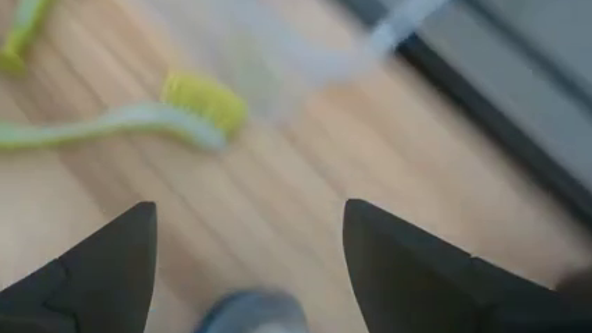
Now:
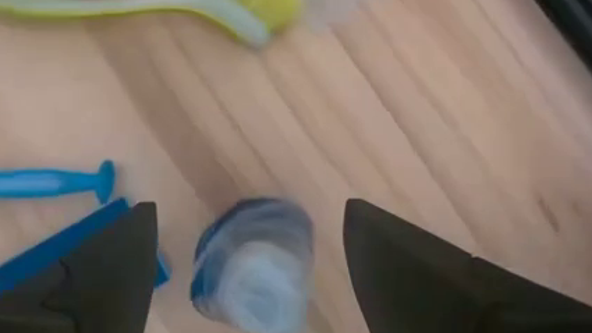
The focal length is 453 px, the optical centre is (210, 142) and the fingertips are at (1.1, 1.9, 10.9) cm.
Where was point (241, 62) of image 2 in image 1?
[204, 168]
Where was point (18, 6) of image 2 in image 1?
out of view
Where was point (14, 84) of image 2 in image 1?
out of view
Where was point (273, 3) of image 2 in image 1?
[224, 111]
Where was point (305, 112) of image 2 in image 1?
[267, 204]
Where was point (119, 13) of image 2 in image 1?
[84, 135]
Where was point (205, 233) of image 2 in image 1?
out of view
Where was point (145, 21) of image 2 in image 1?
[111, 141]
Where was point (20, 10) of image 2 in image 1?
out of view
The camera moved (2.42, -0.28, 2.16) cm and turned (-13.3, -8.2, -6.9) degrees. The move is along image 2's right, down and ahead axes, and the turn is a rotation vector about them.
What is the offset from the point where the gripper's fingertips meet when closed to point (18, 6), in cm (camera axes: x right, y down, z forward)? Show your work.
Same point in image 1: out of view, so can't triangulate
Depth ≈ 30.3 cm
Right of the camera = (x − centre x) × depth / focal length = (18 − 210) × 30.3 / 453 = -12.8 cm
Down from the camera = (y − centre y) × depth / focal length = (6 − 142) × 30.3 / 453 = -9.1 cm
From the fingertips = (right, down, depth) − fingertips = (-12.8, -9.1, 30.3) − (1.1, 1.9, 10.9) = (-13.9, -11.0, 19.4) cm
Is that point where the fingertips would close? no
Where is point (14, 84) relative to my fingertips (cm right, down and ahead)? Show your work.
Same point in image 1: out of view, so can't triangulate
Depth ≈ 32.1 cm
Right of the camera = (x − centre x) × depth / focal length = (14 − 210) × 32.1 / 453 = -13.9 cm
Down from the camera = (y − centre y) × depth / focal length = (84 − 142) × 32.1 / 453 = -4.1 cm
From the fingertips = (right, down, depth) − fingertips = (-13.9, -4.1, 32.1) − (1.1, 1.9, 10.9) = (-15.0, -6.0, 21.2) cm
Is that point where the fingertips would close? no
